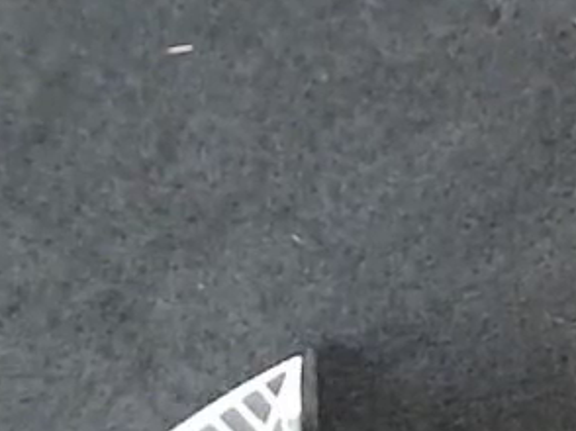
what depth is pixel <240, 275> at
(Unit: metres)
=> 0.122 m
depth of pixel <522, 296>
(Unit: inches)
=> 4.6 in
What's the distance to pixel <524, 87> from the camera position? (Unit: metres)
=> 0.115 m
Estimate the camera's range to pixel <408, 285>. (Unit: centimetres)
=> 11.9 cm
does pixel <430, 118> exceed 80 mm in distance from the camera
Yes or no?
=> Yes
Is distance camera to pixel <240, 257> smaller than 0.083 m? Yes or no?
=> No
